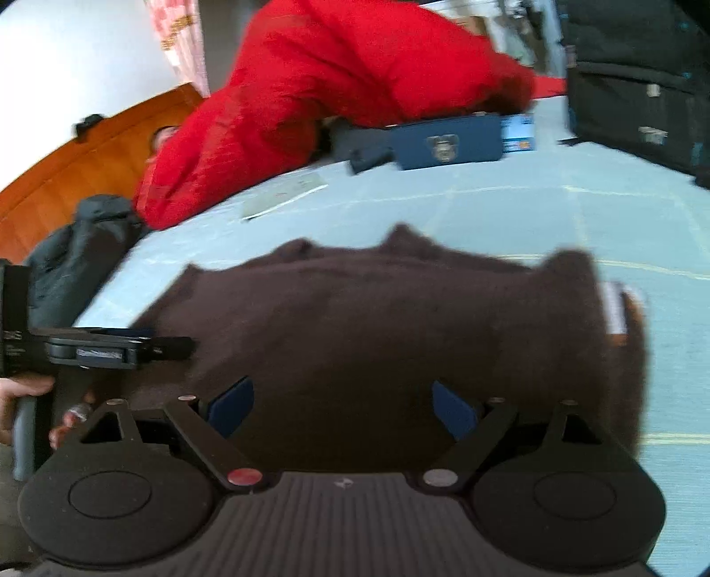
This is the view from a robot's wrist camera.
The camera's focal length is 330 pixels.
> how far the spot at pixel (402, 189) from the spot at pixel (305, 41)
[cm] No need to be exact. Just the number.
42
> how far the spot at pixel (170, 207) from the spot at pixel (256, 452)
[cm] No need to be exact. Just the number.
93
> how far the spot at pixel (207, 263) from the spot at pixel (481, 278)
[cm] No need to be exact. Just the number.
44
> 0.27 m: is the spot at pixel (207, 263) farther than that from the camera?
yes
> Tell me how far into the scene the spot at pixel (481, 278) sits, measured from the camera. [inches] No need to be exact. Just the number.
8
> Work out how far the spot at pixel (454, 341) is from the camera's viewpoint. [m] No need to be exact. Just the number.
0.17
